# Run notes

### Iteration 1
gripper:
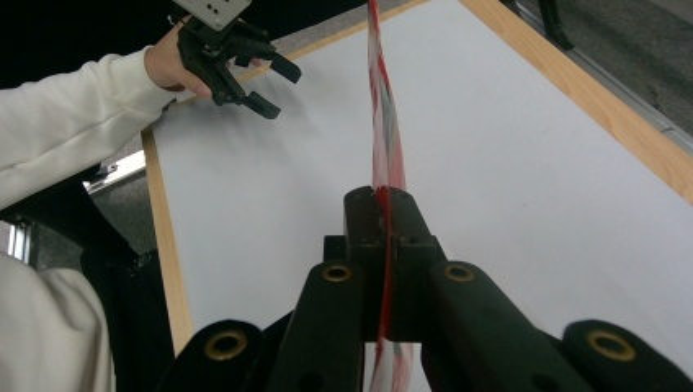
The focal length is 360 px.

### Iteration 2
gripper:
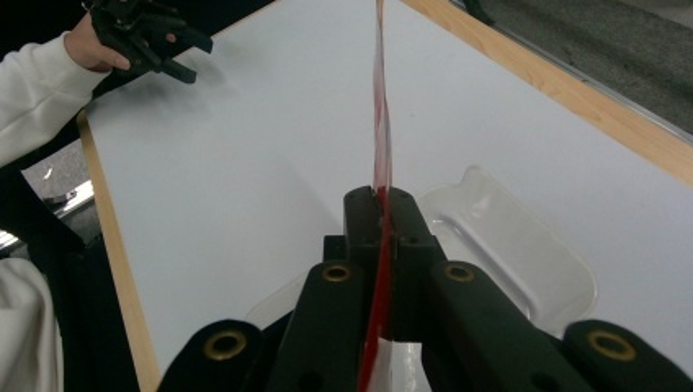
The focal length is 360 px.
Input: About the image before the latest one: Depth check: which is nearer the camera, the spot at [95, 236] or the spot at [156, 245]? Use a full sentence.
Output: Comparing how far the spot at [95, 236] and the spot at [156, 245] are from the camera, the nearer is the spot at [95, 236].
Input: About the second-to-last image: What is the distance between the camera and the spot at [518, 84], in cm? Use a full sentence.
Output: Along the camera's viewing axis, the spot at [518, 84] is 44.6 cm out.
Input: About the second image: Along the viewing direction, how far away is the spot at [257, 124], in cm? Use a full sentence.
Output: The distance from the camera to the spot at [257, 124] comes out to 47.1 cm.
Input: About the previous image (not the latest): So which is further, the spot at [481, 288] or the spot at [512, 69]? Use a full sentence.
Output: For the spot at [481, 288] versus the spot at [512, 69], the deeper object is the spot at [512, 69].
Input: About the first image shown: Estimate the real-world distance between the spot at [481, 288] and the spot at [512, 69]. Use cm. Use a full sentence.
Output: From the spot at [481, 288] to the spot at [512, 69] it is 47.2 cm.
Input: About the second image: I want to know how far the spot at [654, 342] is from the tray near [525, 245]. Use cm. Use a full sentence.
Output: Measured point to point, the spot at [654, 342] and the tray near [525, 245] are 11.8 cm apart.
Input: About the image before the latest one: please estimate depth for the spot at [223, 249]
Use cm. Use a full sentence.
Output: The z-distance from the camera to the spot at [223, 249] is 40.8 cm.
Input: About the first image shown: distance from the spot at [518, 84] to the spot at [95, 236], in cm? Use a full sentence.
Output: The straight-line distance between the spot at [518, 84] and the spot at [95, 236] is 70.2 cm.
